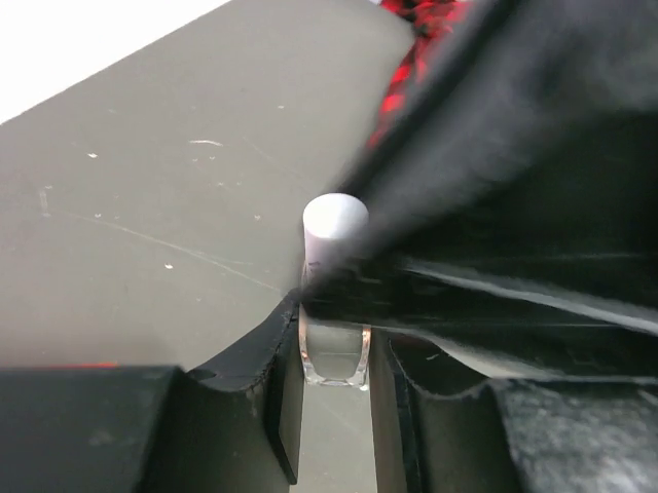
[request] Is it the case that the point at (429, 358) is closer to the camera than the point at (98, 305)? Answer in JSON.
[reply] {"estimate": true}
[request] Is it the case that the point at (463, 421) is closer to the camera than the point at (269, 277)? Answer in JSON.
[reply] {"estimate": true}
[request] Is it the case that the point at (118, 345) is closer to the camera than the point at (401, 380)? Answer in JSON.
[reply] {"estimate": false}
